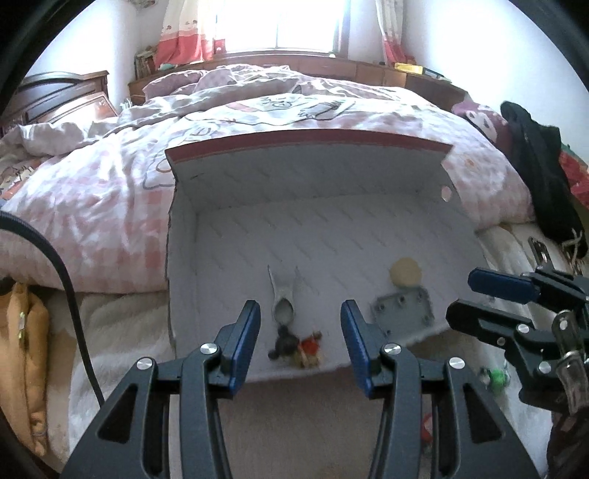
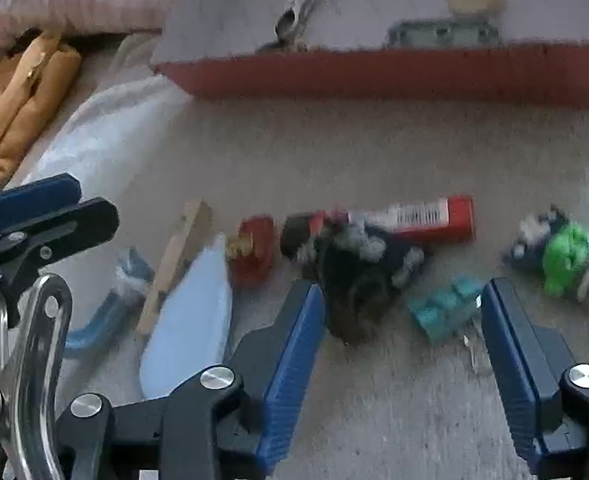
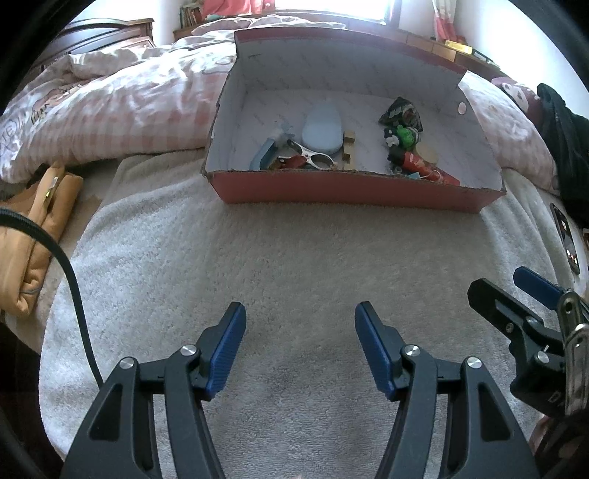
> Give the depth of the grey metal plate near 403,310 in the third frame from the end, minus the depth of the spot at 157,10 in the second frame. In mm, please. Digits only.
-203
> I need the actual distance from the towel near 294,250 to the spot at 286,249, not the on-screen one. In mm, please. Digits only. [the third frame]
6
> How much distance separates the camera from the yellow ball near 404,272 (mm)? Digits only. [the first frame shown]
200
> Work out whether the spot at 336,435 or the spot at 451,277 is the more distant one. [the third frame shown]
spot at 451,277
